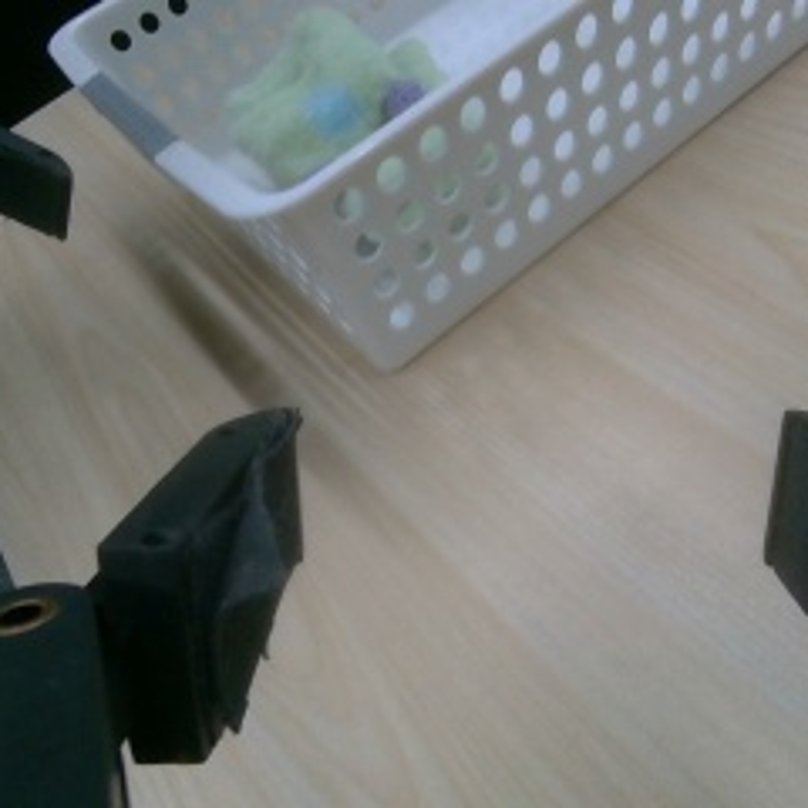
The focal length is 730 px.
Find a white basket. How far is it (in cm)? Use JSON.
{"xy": [590, 82], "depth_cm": 22.4}
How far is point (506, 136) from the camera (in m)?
0.213
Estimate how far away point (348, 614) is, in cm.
20.4
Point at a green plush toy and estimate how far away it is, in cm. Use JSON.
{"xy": [334, 85], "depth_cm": 26.4}
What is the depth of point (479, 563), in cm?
20.2
